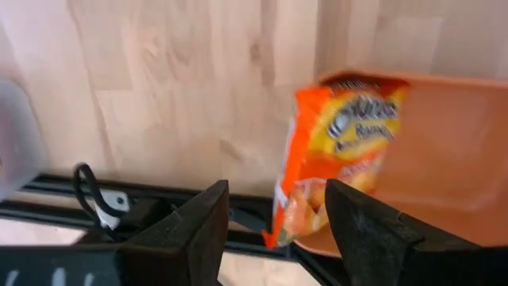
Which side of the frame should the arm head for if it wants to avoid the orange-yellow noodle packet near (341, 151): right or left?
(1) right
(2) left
(2) left

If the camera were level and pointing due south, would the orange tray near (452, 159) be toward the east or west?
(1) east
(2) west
(2) west

